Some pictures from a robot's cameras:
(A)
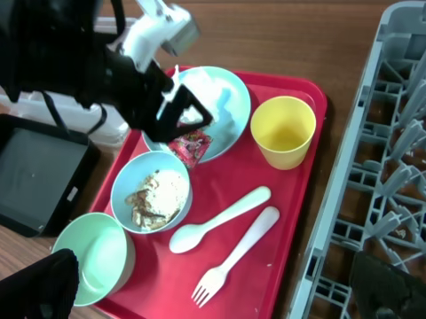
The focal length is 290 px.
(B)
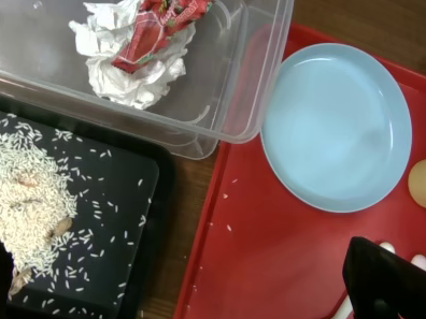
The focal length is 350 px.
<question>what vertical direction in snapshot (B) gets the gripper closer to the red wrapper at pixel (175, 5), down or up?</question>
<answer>up</answer>
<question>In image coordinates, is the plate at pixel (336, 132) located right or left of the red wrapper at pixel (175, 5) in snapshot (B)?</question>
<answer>right</answer>
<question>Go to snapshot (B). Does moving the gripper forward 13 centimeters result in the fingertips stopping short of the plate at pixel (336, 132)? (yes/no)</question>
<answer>yes</answer>
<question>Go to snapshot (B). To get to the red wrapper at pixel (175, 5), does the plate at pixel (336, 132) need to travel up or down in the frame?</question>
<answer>up</answer>
